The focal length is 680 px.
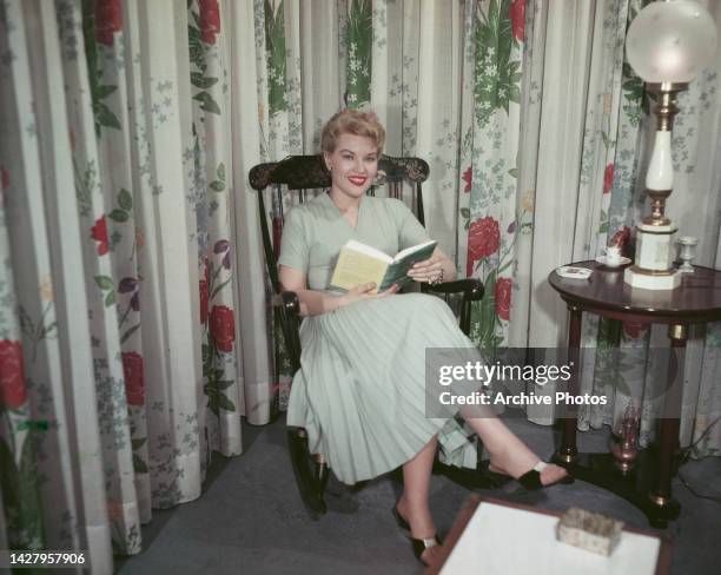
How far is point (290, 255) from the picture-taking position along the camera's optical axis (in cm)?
203

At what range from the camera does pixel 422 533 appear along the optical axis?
1762mm

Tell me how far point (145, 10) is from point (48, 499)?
1228mm

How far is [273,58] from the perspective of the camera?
237 cm

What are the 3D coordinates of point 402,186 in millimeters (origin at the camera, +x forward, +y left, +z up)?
(2508, -155, 373)

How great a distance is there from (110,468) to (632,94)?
1.94 metres

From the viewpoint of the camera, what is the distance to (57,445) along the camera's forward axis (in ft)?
5.03

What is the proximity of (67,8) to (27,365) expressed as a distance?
0.77m

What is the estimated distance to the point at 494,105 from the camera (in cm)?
233

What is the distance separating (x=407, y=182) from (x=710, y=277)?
106 cm

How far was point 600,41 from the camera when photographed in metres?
2.22

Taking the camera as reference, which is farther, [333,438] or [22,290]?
[333,438]

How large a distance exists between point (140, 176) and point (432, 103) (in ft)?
3.75

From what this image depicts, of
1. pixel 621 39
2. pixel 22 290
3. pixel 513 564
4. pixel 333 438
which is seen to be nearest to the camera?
pixel 513 564

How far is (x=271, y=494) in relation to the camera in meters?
2.11

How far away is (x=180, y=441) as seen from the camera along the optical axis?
2010 mm

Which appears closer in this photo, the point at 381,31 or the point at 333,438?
the point at 333,438

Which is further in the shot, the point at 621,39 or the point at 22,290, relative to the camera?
the point at 621,39

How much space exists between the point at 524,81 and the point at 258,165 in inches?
39.1

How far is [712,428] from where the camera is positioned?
231 cm

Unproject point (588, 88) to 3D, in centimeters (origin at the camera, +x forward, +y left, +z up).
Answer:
(229, -77, 67)

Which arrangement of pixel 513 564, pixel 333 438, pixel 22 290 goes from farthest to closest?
pixel 333 438 > pixel 22 290 > pixel 513 564

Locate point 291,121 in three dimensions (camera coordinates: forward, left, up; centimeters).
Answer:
(248, 25, 61)
